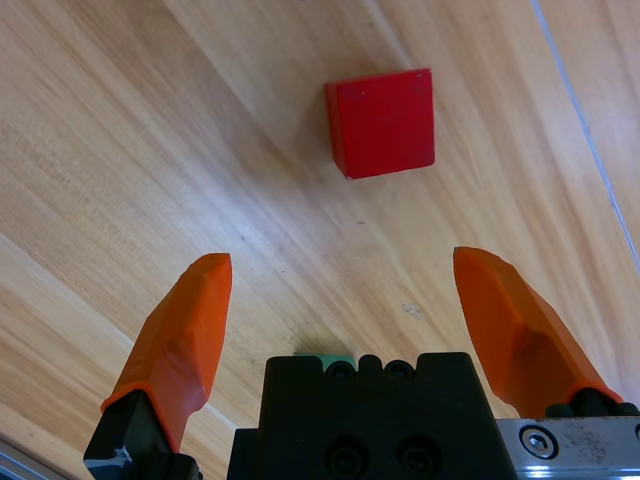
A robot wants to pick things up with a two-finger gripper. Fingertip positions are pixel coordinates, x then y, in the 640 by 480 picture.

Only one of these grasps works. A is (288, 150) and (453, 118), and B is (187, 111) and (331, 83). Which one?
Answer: A

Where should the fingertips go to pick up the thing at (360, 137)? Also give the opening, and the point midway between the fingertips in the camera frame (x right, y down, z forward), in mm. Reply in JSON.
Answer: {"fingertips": [[286, 120], [451, 109]], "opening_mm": 82, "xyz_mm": [25, -62, 190]}

